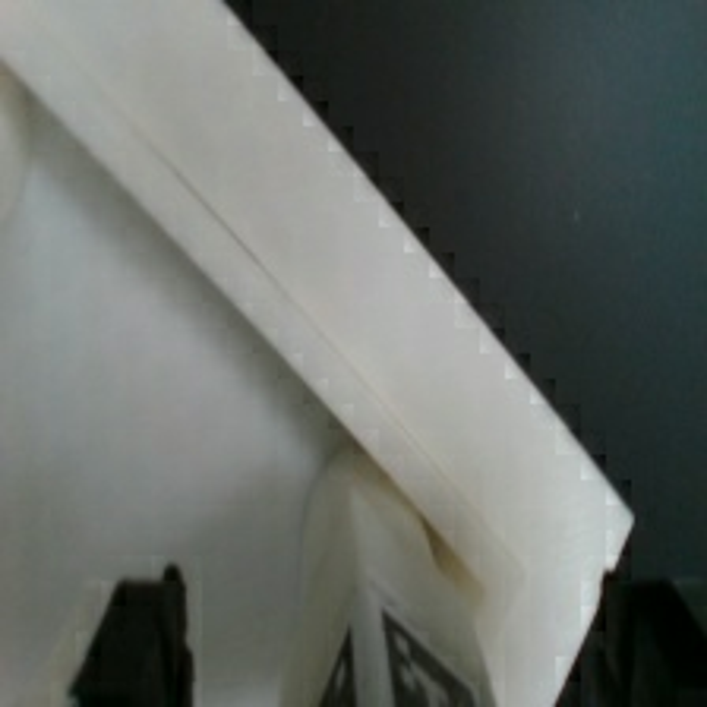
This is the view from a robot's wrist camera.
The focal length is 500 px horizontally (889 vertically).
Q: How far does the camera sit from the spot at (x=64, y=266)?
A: It's about 0.123 meters away.
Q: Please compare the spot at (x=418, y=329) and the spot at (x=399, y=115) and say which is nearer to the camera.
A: The spot at (x=418, y=329) is the nearer one.
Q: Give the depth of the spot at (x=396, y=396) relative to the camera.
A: That's 0.107 meters.
